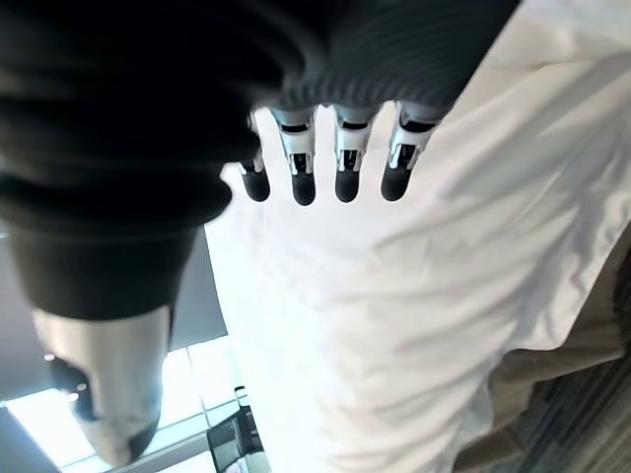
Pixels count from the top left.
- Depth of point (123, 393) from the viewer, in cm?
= 9.6
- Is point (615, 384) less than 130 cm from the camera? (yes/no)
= Yes.
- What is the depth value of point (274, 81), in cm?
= 6.5
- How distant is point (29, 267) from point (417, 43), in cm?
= 9.5
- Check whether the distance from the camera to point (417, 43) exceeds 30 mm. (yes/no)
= Yes.
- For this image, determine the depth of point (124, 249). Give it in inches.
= 2.4
